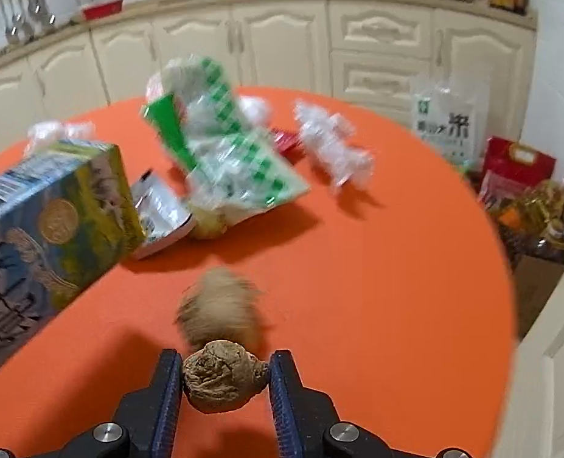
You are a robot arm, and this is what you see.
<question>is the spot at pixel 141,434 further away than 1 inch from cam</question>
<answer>Yes.</answer>
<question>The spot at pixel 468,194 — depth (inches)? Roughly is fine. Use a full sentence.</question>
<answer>The z-distance from the camera to the spot at pixel 468,194 is 10 inches.</answer>
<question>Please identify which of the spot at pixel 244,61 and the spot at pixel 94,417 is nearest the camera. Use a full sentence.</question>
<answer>Comparing the spot at pixel 244,61 with the spot at pixel 94,417, the nearer to the camera is the spot at pixel 94,417.</answer>
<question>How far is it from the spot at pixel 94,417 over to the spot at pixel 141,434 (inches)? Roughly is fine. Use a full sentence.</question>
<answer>The spot at pixel 94,417 and the spot at pixel 141,434 sit about 3 inches from each other.</answer>
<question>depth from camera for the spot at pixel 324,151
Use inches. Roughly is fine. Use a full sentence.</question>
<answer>The distance between the lens and the spot at pixel 324,151 is 10 inches.</answer>
